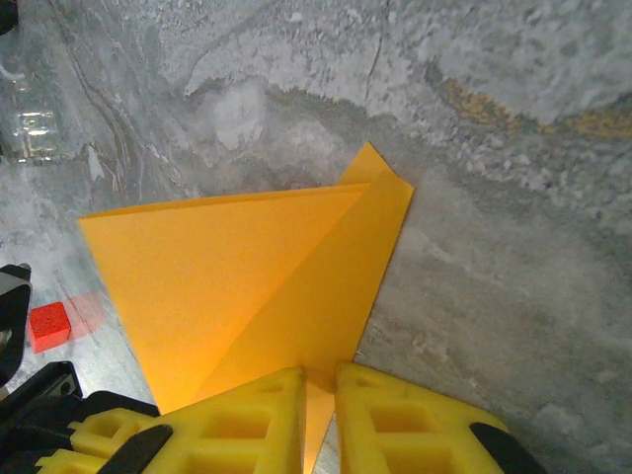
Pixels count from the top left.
For the log: distance between the surface at <601, 104> and the surface at <203, 384>? (in cm)

Roughly 11.4 centimetres.

Which of the surface at <77, 170> and the surface at <83, 435> is at the greater distance from the camera?

That's the surface at <77, 170>.

Determine whether the surface at <392, 293> is located at a distance greater than 20 centimetres from the camera. Yes or no?

No

Please give distance of the surface at <333, 323> from the surface at <392, 293>. (in cm)

Looks like 1.7 centimetres.

Determine whether the surface at <120, 433> is positioned at a distance of less than 10 centimetres from the camera. Yes or no?

No

Report the depth value at the surface at <601, 104>. (in cm)

Its depth is about 4.7 centimetres.

Determine whether the surface at <203, 384> or the surface at <333, 323> is closer to the camera.

The surface at <333, 323>, by the look of it.

